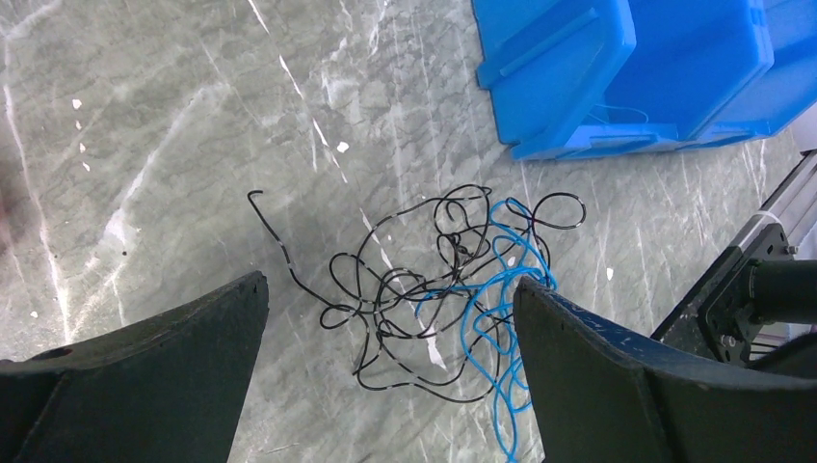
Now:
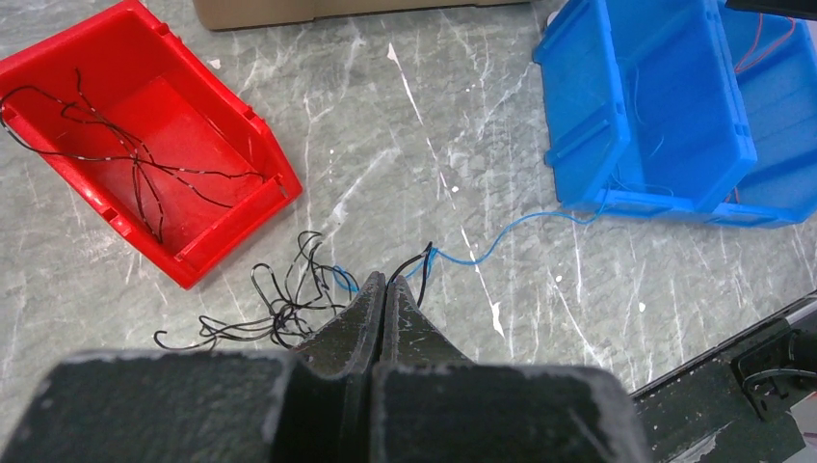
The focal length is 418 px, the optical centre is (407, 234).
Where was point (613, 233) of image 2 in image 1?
[572, 180]
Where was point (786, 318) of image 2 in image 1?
[739, 246]
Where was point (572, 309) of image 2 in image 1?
hidden
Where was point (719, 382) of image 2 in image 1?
[686, 341]
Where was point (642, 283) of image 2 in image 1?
[608, 241]
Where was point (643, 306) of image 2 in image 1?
[610, 272]
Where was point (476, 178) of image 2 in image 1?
[376, 123]
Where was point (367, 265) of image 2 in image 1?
hidden
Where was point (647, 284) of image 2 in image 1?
[614, 240]
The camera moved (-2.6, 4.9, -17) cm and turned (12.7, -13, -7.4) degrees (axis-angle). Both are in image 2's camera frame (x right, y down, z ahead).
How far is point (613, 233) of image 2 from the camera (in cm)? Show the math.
Match in image 1: (572, 180)
Lens distortion: small
Corrected for the turn = (572, 180) rotated by (-12.7, 13, 7.4) degrees = (695, 304)
Shift in x = 695 - 613 = 82 px
Pixels from centre = 695 - 407 = 288 px
Depth = (focal length × move right - pixels from centre × move ahead) / shift = (418 × (-2.6) - 288 × (-17)) / 82 = (-1086.8 - (-4896)) / 82 = 3809.2 / 82 = 46.5 cm
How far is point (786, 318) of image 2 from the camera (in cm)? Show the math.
Match in image 1: (739, 246)
Lens distortion: small
Corrected for the turn = (739, 246) rotated by (-12.7, 13, 7.4) degrees = (944, 422)
Shift in x = 944 - 786 = 158 px
Pixels from centre = 944 - 407 = 537 px
Depth = (focal length × move right - pixels from centre × move ahead) / shift = (418 × (-2.6) - 537 × (-17)) / 158 = (-1086.8 - (-9129)) / 158 = 8042.2 / 158 = 50.9 cm
